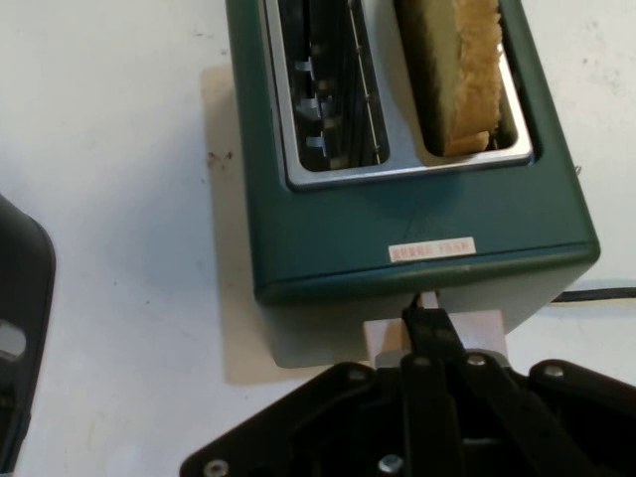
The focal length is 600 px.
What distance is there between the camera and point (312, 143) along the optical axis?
32.7 centimetres

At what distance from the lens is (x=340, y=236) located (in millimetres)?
216

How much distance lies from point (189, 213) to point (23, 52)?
0.19m

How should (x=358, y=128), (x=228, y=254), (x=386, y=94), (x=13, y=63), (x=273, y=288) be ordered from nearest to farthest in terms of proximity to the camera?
(x=273, y=288) < (x=386, y=94) < (x=358, y=128) < (x=228, y=254) < (x=13, y=63)

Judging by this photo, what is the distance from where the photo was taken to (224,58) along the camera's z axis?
1.467 ft

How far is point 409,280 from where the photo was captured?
21.1cm

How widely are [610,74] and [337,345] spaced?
0.30 meters

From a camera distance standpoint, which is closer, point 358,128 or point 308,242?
point 308,242

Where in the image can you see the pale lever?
[481, 330]

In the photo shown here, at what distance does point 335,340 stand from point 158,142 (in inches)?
8.60

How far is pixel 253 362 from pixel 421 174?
193 mm

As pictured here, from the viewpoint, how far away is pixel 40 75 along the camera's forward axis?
0.45m

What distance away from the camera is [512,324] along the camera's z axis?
29.8 cm

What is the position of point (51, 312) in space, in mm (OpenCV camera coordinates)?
(-168, 47, 382)

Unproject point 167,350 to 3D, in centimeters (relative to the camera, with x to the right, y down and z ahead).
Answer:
(-9.3, 7.0, 37.3)

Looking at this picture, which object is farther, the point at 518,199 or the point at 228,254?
the point at 228,254

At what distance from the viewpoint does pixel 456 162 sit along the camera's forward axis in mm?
223

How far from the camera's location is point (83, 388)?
36.6 centimetres
